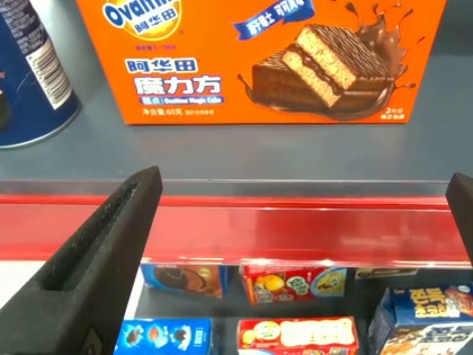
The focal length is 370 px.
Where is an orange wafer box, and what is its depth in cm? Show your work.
Pixel: (233, 59)
Edges: (100, 60), (426, 60)
Span in pixels = 426 − 100 = 326 px
Physical span ≈ 18.2 cm
Depth = focal length × physical span / span in pixels = 370 × 18.2 / 326 = 20.7 cm
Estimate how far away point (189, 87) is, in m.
0.216
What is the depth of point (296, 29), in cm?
18.9
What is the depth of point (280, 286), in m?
0.569
